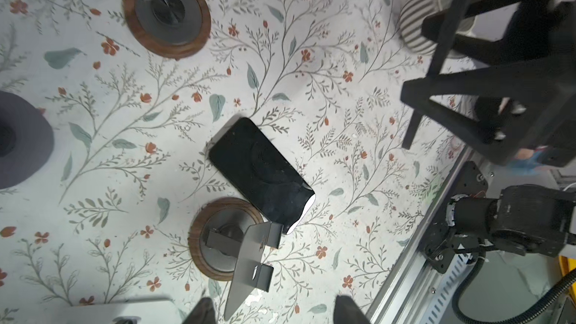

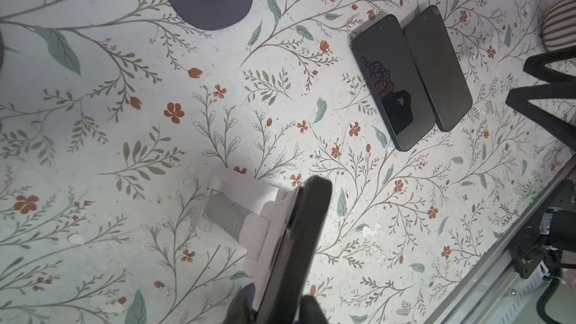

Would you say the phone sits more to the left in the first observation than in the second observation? Yes
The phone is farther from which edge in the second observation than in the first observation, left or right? Left
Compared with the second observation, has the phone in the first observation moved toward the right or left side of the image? Left
